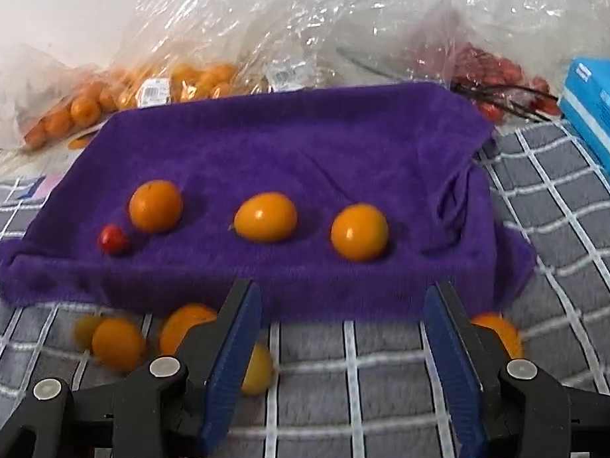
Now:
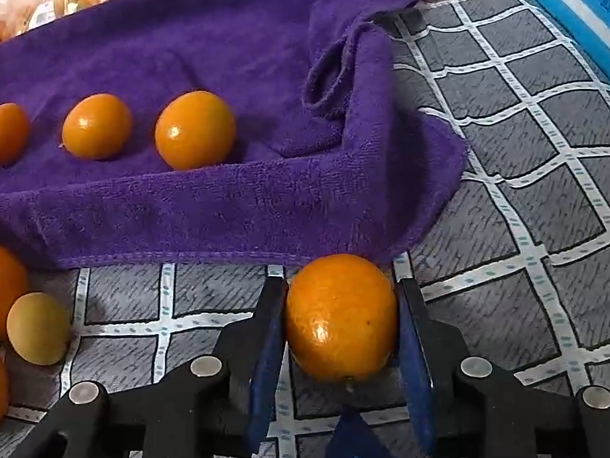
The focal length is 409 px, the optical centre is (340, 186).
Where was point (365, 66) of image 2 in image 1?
[476, 199]
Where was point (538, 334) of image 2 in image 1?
[577, 359]
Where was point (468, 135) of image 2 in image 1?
[532, 240]
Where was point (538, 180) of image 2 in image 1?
[575, 271]
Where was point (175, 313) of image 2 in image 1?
[358, 354]
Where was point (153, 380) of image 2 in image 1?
[349, 399]
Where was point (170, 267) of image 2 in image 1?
[350, 323]
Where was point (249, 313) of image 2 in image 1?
[410, 352]
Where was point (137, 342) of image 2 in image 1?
[330, 374]
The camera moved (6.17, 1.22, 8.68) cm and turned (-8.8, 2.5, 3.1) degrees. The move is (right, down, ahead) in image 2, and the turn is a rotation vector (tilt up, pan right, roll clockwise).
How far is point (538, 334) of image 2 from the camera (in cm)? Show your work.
Same point in image 1: (577, 359)
Lens distortion: too large to triangulate
Depth by eye: about 10.3 cm
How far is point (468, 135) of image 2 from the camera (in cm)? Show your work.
Same point in image 1: (532, 240)
Lens distortion: too large to triangulate
Depth by eye: about 17.0 cm
